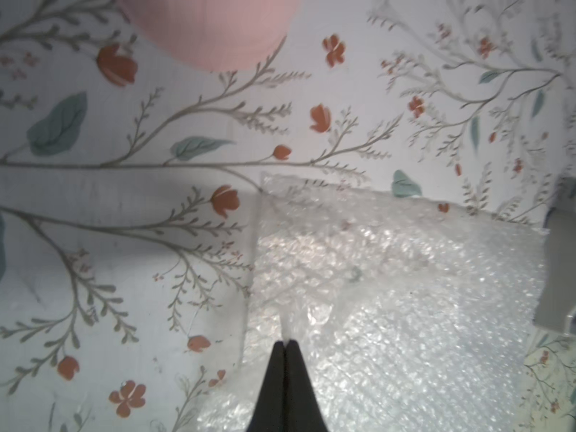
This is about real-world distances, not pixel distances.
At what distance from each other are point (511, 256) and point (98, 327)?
328mm

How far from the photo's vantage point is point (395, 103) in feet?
0.551

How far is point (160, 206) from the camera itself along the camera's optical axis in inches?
4.66

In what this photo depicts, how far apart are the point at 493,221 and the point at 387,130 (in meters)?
0.141

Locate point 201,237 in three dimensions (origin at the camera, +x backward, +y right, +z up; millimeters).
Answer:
(-127, -46, -11)

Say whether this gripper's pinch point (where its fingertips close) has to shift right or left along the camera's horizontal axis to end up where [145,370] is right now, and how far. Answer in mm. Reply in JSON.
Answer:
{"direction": "left", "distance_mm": 71}

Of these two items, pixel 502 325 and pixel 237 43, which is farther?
pixel 502 325

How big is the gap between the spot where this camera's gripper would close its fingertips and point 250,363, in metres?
0.061

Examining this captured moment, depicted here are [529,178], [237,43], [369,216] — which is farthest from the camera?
[529,178]

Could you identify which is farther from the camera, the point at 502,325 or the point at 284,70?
the point at 502,325

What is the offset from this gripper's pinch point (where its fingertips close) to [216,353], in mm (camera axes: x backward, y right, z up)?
(-39, -39, -21)

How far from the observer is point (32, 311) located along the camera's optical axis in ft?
0.338

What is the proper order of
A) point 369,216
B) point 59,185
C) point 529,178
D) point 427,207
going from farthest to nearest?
point 529,178, point 427,207, point 369,216, point 59,185

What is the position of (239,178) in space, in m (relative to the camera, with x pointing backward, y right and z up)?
(-0.132, -0.026, 0.019)

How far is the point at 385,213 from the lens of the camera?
0.565ft

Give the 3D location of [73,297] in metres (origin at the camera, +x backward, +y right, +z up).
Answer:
(-0.108, -0.097, -0.035)

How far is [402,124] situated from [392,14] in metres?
0.066

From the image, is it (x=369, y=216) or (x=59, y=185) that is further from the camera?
(x=369, y=216)

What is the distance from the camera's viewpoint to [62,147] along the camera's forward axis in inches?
4.03

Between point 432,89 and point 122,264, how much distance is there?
225mm

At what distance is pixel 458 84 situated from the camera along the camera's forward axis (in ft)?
0.623

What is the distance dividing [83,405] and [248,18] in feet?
0.647

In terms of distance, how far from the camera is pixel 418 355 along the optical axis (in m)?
0.196

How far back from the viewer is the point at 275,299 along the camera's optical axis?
14.5 cm

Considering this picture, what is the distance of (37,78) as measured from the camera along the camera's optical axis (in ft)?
0.320

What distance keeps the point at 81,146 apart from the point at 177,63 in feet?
0.183

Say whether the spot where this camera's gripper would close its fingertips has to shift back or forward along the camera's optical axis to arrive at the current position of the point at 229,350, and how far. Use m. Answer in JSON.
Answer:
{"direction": "forward", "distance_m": 0.042}
